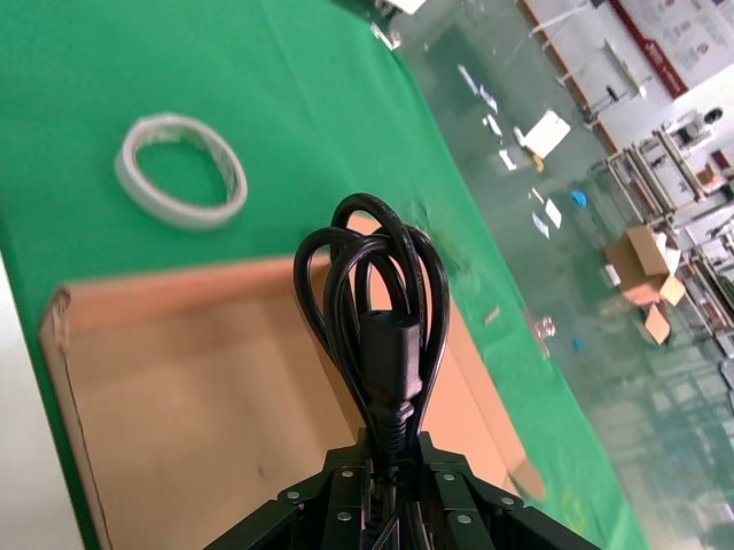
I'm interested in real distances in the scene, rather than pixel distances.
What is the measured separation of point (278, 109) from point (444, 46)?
395.1cm

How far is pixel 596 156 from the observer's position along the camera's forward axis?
242.70 inches

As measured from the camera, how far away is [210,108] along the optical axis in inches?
15.29

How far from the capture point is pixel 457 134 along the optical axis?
3.169m

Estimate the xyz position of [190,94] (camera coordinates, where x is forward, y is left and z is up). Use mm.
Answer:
(380, 152, 156)

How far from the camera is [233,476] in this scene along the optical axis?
0.261 m

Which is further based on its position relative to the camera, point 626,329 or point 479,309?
point 626,329

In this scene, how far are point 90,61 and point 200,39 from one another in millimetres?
126

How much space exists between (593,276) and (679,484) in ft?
5.601

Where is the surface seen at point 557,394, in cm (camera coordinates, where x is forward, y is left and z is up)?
(60.2, -25.3, -15.8)

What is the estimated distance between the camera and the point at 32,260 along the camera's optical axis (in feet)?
0.786

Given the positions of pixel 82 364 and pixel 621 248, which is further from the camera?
pixel 621 248

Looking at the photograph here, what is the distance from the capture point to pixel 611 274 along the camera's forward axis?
12.972 feet

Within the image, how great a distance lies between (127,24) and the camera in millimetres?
365

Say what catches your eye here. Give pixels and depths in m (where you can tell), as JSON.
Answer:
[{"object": "bundled black cable", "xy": [377, 327]}, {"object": "plug", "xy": [384, 369], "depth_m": 0.128}]

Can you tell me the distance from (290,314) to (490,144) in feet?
11.561

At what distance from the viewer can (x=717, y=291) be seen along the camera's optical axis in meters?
5.695

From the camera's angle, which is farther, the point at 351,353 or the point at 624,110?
the point at 624,110
